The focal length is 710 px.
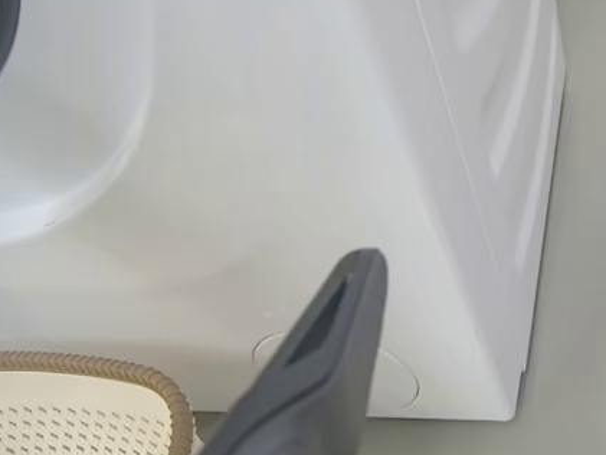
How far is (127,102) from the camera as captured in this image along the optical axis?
336 millimetres

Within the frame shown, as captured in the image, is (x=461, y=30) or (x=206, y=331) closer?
(x=461, y=30)

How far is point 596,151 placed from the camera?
60.2cm

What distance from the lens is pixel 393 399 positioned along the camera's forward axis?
1.514 ft

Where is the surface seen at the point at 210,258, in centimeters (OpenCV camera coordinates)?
(-4.5, 1.5, 39.6)

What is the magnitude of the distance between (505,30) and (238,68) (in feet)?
0.752

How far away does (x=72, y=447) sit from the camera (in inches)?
21.43

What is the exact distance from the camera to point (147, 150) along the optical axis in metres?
0.343

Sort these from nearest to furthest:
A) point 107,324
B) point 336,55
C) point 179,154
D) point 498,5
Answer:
point 336,55 < point 179,154 < point 498,5 < point 107,324

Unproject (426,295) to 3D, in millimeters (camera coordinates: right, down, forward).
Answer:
(62, 36, 363)

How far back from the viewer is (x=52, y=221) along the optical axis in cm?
41.3

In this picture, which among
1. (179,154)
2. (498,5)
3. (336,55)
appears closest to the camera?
(336,55)

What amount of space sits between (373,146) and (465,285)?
10.7 centimetres

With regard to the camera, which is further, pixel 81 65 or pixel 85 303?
pixel 85 303

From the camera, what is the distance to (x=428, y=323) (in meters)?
0.381

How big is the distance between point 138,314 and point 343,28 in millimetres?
267

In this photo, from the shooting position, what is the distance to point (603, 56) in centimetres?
68.7

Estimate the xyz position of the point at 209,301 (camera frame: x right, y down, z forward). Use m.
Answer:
(-0.049, 0.041, 0.430)

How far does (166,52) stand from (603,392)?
345mm

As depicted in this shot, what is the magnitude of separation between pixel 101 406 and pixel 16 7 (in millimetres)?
251

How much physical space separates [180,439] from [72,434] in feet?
0.524

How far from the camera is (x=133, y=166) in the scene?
1.162ft

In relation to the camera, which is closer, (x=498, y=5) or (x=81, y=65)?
(x=81, y=65)
